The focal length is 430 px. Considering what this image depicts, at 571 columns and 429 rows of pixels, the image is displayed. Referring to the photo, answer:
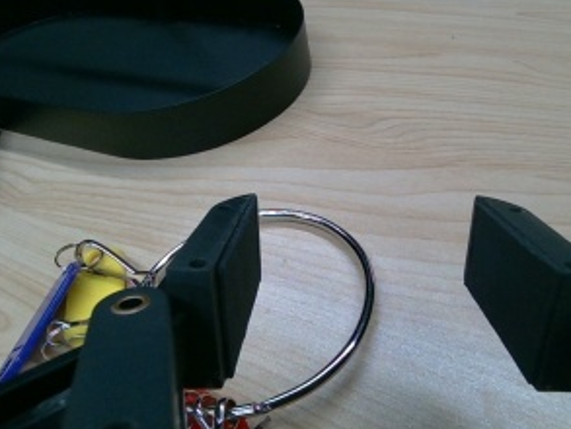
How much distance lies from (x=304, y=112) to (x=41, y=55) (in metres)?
0.230

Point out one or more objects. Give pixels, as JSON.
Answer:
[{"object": "key ring", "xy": [345, 301]}]

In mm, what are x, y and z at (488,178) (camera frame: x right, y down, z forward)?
(88, -16, 176)

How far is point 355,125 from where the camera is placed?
21.7cm

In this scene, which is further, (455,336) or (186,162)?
(186,162)

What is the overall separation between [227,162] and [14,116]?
5.13 inches

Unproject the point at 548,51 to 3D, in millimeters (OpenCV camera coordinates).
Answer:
(153, -95, 231)

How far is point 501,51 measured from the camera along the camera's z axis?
9.41 inches

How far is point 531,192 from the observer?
167 millimetres

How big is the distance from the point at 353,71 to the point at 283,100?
53mm

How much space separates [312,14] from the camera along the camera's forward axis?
31.2cm

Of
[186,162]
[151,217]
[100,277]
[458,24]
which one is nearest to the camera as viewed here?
[100,277]

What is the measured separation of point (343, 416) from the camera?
0.126 metres

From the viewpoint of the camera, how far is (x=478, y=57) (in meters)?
0.239

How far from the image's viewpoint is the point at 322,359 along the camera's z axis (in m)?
0.139

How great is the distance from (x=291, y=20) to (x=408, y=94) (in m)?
0.102

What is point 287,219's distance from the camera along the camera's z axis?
7.21 inches

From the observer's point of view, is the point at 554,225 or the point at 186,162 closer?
the point at 554,225
